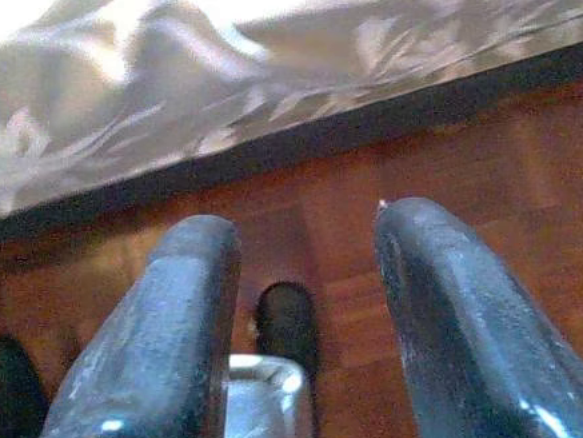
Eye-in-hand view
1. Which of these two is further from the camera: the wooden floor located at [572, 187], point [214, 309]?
The wooden floor located at [572, 187].
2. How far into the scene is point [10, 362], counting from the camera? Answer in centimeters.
67 cm.
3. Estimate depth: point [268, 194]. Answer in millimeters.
677 mm.
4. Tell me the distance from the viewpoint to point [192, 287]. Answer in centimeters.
7 cm.
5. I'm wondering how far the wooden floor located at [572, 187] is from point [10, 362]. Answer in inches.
29 in.
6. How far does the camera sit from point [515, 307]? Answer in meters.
0.06 m.
